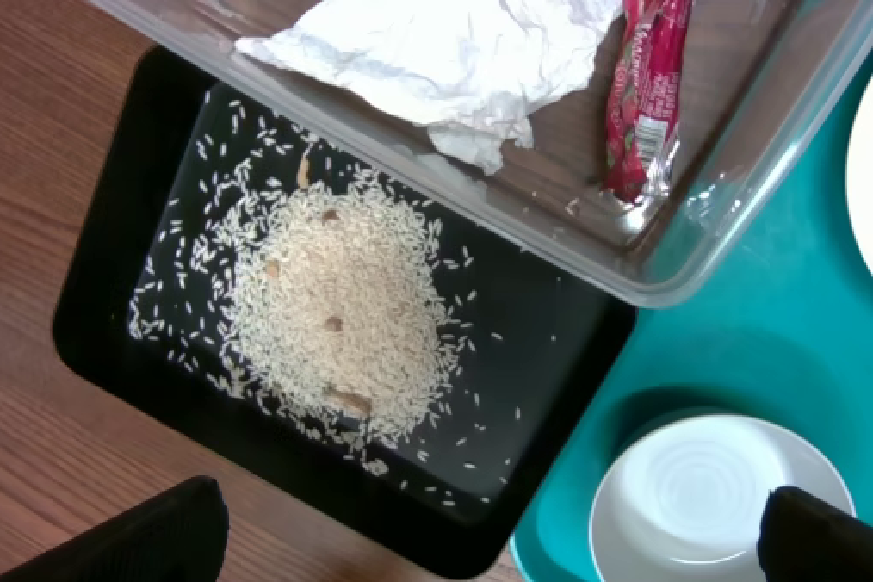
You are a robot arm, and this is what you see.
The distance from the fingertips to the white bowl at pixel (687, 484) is 24.1 centimeters.
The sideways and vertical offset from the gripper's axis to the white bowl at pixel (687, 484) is 10.3 centimeters right and 14.9 centimeters down.
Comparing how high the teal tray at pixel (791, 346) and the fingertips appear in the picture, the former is higher.
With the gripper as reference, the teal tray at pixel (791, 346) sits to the right.
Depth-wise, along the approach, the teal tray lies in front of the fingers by 18.1 centimeters.
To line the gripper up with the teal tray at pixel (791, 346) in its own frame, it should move 15.2 centimeters right and 7.4 centimeters down.
